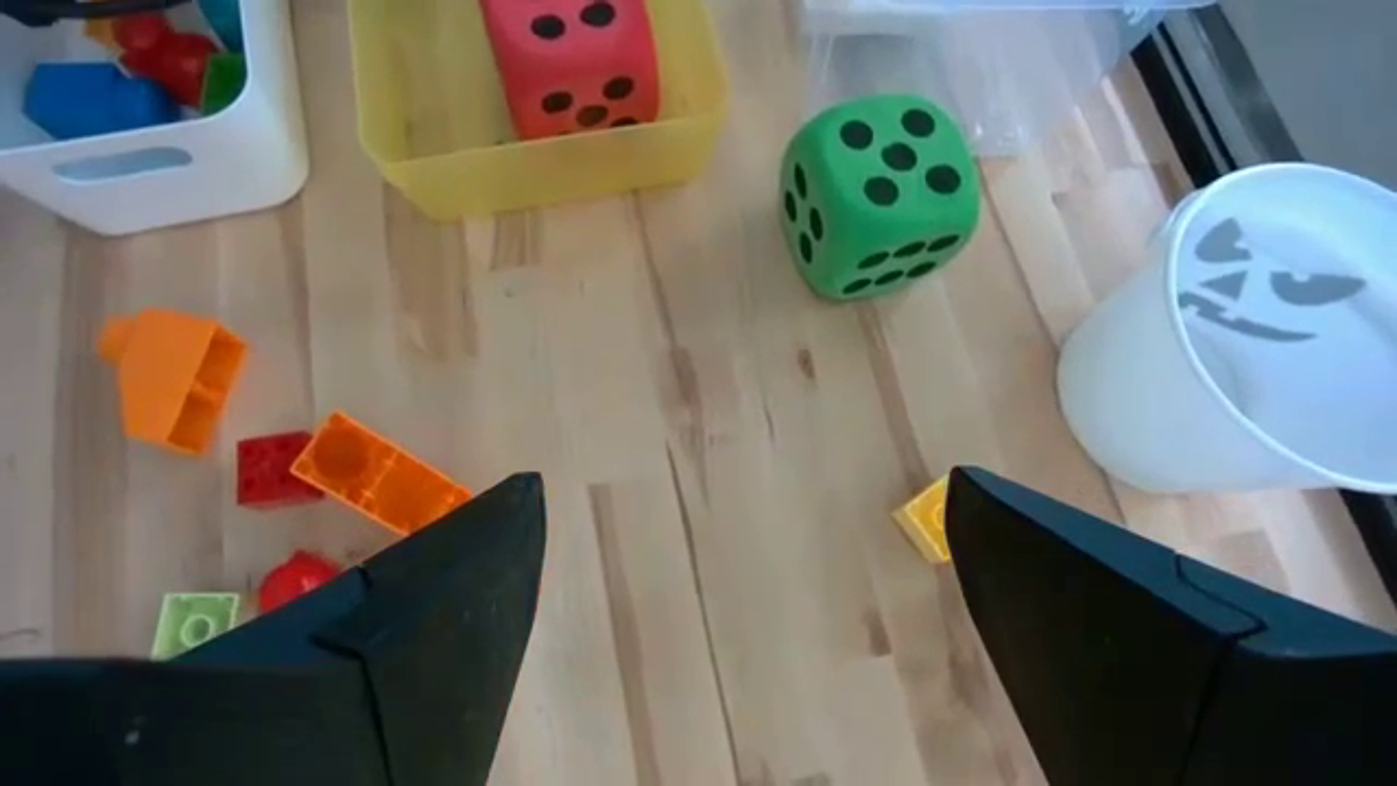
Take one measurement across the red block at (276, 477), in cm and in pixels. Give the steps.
True size ≈ 3.4 cm
Endpoints: (270, 435), (281, 504)
Size in pixels = √((281 − 270)² + (504 − 435)²) = 70 px
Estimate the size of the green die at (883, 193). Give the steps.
True size ≈ 9.9 cm
Endpoints: (783, 214), (975, 175)
Size in pixels = √((975 − 783)² + (214 − 175)²) = 196 px
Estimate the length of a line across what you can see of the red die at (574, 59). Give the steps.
True size ≈ 7.6 cm
Endpoints: (501, 70), (652, 48)
Size in pixels = √((652 − 501)² + (70 − 48)²) = 153 px
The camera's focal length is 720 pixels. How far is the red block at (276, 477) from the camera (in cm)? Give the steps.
Depth = focal length × true size / size in pixels = 720 × 3.4 / 70 = 35.0 cm
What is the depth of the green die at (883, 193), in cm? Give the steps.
Depth = focal length × true size / size in pixels = 720 × 9.9 / 196 = 36.4 cm
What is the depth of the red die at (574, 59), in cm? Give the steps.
Depth = focal length × true size / size in pixels = 720 × 7.6 / 153 = 35.8 cm
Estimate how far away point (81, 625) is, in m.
0.324
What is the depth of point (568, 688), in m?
0.332
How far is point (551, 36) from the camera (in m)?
0.347
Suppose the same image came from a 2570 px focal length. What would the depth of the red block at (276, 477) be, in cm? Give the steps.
Depth = focal length × true size / size in pixels = 2570 × 3.4 / 70 = 124.8 cm
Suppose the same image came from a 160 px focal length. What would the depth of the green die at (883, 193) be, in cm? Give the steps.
Depth = focal length × true size / size in pixels = 160 × 9.9 / 196 = 8.1 cm
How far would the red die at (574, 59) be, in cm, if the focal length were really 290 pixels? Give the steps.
Depth = focal length × true size / size in pixels = 290 × 7.6 / 153 = 14.4 cm
